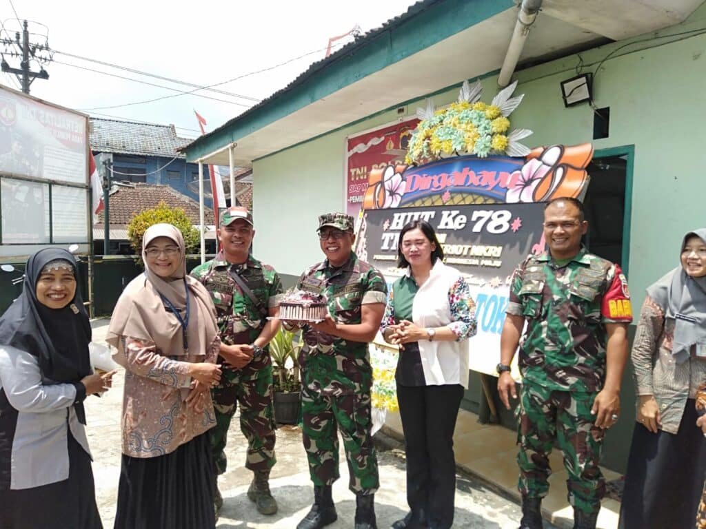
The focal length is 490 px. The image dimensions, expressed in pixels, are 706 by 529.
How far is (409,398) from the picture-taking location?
102 inches

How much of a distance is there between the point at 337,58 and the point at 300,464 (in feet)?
11.9

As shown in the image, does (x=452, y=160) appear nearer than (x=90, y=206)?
Yes

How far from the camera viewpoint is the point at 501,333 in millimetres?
2766

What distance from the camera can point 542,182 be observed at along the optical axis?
2.97m

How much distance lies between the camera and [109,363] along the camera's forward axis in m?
2.26

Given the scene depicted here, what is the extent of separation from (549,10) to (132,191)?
2191 centimetres

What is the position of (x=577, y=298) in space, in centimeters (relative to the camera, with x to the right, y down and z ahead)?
(108, 16, 235)

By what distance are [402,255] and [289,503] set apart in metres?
1.73

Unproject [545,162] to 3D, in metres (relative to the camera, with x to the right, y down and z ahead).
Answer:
(1.17, -0.62, 2.97)

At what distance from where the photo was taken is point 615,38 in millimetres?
3215

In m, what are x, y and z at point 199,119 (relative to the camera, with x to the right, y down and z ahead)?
(-3.39, -3.21, 10.77)

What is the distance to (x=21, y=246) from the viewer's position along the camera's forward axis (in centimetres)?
729

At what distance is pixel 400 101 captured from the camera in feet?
17.2

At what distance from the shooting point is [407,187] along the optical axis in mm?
3955

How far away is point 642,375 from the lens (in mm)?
2232

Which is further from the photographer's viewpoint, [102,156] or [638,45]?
[102,156]

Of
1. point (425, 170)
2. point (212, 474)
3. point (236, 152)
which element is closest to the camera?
point (212, 474)

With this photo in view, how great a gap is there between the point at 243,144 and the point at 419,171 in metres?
4.61

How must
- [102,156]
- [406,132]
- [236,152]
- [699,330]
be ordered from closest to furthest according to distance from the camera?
[699,330] < [406,132] < [236,152] < [102,156]

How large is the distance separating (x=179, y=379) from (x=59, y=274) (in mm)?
661

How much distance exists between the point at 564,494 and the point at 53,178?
8.37 meters

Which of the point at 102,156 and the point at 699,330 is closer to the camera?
the point at 699,330
